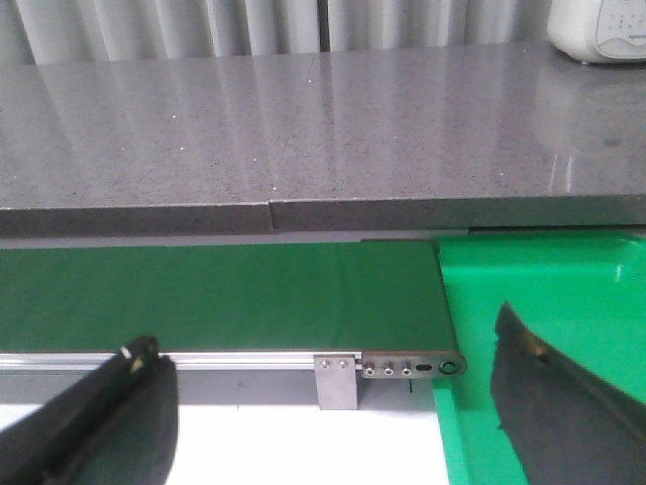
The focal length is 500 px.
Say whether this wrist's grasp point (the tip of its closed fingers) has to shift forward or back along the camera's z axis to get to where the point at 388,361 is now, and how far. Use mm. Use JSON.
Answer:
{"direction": "forward", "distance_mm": 278}

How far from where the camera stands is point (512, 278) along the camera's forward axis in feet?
1.846

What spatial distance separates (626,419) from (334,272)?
0.409 metres

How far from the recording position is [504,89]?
2.642 feet

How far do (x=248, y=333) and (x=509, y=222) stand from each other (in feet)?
1.014

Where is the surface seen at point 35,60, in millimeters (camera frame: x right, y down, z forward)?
(-643, -386, 1136)

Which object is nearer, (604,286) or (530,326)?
(530,326)

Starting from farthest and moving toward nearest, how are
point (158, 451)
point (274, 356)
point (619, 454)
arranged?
point (274, 356) > point (158, 451) > point (619, 454)

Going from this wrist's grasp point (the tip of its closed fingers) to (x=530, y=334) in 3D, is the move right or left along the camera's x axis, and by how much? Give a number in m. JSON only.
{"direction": "right", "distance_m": 0.042}

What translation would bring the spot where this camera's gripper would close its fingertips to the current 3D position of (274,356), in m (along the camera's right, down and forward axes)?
(-0.040, 0.070, 0.289)

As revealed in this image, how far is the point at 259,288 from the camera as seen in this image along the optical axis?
1.543ft

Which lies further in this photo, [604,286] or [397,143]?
[397,143]

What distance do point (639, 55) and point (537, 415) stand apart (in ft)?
3.017

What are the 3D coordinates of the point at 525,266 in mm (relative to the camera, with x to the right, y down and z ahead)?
(234, 40, 569)

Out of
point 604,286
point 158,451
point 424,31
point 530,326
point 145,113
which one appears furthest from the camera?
point 424,31

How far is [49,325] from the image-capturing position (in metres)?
0.447

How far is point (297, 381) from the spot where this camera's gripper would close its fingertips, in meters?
0.366

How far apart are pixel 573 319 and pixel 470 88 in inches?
17.84

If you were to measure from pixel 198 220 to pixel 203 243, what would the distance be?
31 millimetres

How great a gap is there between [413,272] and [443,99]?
0.414m

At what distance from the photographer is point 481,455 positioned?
1.289ft

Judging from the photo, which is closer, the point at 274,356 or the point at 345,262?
the point at 274,356

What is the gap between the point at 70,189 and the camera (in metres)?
0.613

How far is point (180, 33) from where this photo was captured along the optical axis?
3.616 feet

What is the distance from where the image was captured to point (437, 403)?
1.322 ft

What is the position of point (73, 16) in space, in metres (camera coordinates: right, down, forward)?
(-0.537, -0.466, 1.092)

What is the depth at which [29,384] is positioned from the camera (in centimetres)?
48.4
